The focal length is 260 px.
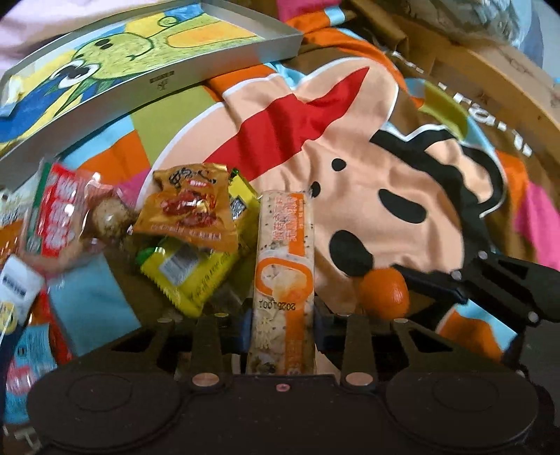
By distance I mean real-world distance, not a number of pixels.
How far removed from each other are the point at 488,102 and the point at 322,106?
339 mm

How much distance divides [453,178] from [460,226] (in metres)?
0.04

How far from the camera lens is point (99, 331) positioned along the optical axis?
0.14 metres

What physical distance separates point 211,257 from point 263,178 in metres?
0.09

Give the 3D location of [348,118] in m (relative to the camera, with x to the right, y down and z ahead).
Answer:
(0.069, -0.131, 0.249)

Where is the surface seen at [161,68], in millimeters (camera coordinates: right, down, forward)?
(-99, -142, 162)

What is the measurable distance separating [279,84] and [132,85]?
140mm

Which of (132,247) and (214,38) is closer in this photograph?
(132,247)

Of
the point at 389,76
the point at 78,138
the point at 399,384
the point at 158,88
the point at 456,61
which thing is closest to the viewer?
the point at 399,384

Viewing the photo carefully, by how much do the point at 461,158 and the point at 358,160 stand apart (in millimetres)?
107

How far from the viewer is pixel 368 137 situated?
0.759 feet

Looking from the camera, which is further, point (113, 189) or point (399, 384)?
point (113, 189)

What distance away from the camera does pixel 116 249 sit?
15.7cm

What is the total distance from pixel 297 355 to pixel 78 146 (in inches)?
9.30

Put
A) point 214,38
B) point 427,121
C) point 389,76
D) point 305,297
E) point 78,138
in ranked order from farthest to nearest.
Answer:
1. point 214,38
2. point 389,76
3. point 427,121
4. point 78,138
5. point 305,297

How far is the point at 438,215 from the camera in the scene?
0.20 m

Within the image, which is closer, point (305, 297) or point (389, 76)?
point (305, 297)

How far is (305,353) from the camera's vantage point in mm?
121

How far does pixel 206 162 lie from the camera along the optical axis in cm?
20.6

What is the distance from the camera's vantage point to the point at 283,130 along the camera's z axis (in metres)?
0.23

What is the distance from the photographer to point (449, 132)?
213 millimetres

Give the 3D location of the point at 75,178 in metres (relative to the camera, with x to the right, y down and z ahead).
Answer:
(-0.139, -0.042, 0.131)

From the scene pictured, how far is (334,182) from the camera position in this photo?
221mm
